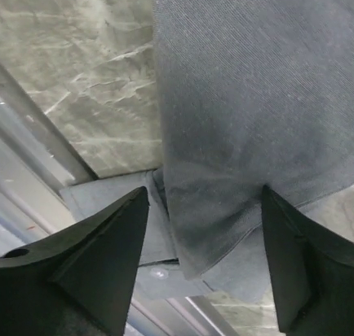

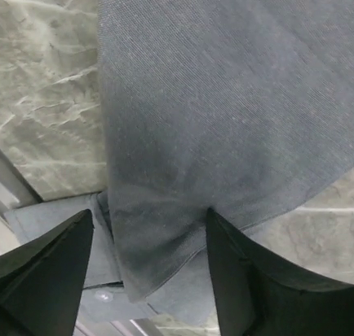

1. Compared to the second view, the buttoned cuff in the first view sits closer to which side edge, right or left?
Right.
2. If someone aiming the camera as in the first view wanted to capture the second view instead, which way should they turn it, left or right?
Right.
